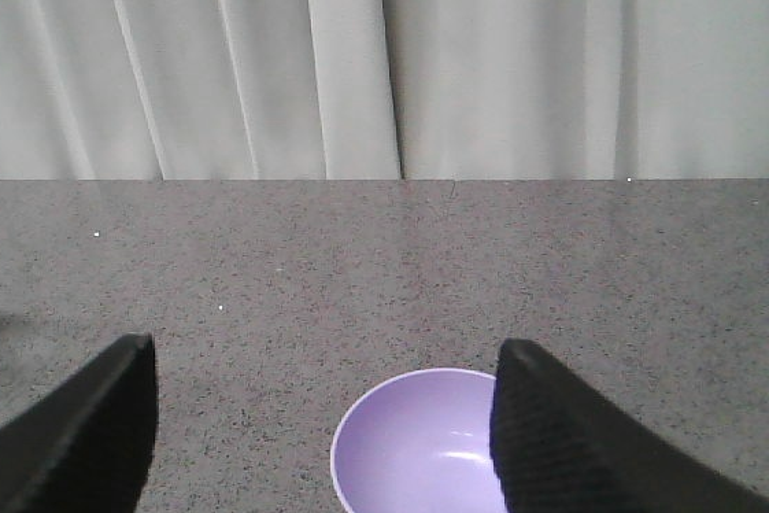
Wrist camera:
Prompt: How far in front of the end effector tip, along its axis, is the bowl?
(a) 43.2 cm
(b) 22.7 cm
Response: b

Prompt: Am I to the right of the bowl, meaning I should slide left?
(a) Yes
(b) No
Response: b

